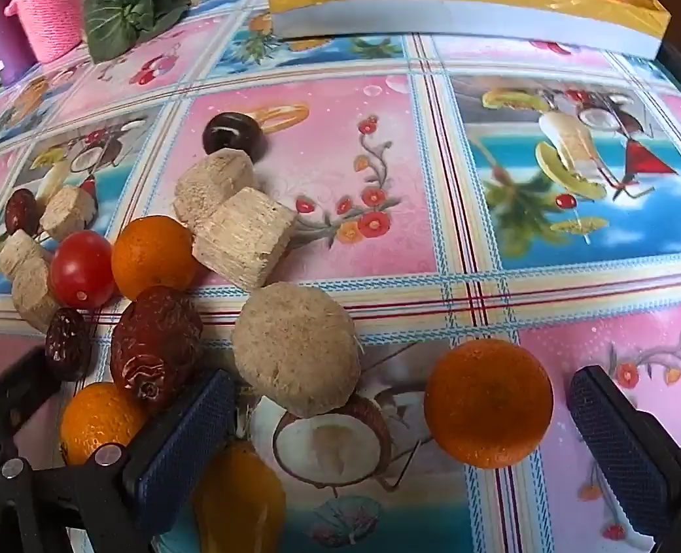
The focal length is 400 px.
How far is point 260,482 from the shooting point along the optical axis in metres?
0.104

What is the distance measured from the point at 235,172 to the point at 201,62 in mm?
161

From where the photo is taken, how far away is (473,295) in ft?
0.414

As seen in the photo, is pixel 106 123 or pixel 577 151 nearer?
pixel 577 151

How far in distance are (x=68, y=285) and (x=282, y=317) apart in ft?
0.304

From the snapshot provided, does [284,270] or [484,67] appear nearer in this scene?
[284,270]

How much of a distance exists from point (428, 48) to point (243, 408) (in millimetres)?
222

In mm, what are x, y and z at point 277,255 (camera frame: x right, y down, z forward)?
(-20, -6, 124)

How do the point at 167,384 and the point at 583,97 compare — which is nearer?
the point at 167,384

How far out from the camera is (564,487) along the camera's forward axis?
8.9 cm

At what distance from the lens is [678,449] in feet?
0.181

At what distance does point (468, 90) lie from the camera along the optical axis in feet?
0.613

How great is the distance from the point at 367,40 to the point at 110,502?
0.875ft

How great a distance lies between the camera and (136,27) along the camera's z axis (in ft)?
0.947

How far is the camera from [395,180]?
0.516 feet

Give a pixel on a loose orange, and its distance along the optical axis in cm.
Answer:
(488, 403), 8.4 cm

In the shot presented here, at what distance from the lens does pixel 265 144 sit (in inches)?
7.05

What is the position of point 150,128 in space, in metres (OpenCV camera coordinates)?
(-0.112, -0.082, 0.202)
